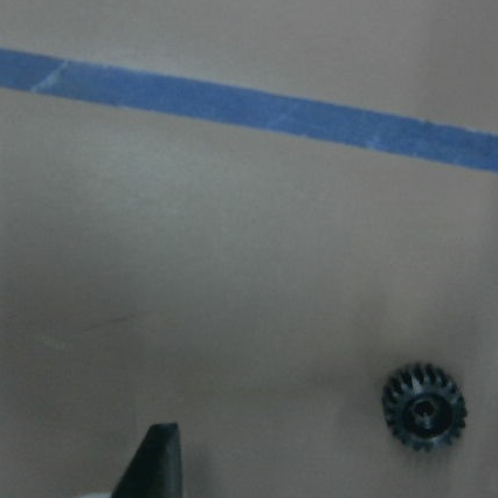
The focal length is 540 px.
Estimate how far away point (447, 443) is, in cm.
15.1
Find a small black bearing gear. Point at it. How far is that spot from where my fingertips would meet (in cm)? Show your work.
Where the fingertips would meet: at (342, 432), depth ≈ 16.0 cm
Small black bearing gear: at (422, 400), depth ≈ 15.0 cm
Ahead = object depth − fingertip depth = 15.0 − 16.0 = -1.0 cm
Right of the fingertips ≈ 2.2 cm
Down from the fingertips ≈ -1.2 cm
Distance = √(ahead² + right² + down²) = √((-1.0)² + 2.2² + (-1.2)²) = 2.7 cm
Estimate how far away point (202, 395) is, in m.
0.156
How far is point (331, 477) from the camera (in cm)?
16.0
